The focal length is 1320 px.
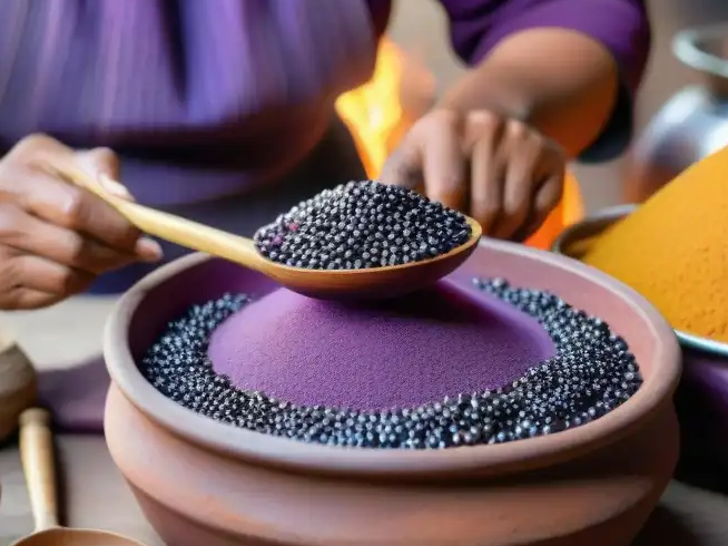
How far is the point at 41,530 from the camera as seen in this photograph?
731 mm

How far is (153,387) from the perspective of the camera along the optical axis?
698 mm

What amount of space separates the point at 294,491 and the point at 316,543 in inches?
1.0

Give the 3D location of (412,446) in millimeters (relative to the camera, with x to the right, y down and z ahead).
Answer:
(24, 86, 664)

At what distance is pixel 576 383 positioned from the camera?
28.4 inches

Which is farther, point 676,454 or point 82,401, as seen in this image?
point 82,401

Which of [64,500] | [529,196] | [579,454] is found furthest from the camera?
[529,196]

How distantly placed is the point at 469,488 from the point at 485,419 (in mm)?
54

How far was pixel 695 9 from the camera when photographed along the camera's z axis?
2.24 meters

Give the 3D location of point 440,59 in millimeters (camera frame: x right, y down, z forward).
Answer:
(180, -504, 3109)

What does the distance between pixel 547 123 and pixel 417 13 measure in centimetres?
225

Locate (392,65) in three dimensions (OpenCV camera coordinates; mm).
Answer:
(45, -325, 2058)

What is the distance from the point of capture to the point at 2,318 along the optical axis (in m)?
1.13

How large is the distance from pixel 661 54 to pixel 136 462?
8.74 ft

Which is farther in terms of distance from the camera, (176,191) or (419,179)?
(176,191)

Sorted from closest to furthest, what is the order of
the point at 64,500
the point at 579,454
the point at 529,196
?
1. the point at 579,454
2. the point at 64,500
3. the point at 529,196

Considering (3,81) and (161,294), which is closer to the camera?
(161,294)

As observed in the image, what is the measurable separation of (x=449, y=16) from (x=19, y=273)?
2.08 feet

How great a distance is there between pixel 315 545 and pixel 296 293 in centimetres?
20

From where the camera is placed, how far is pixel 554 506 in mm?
642

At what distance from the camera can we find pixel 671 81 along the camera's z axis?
3.06m

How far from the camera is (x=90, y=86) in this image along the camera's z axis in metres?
1.16

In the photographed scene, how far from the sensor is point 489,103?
3.76 feet
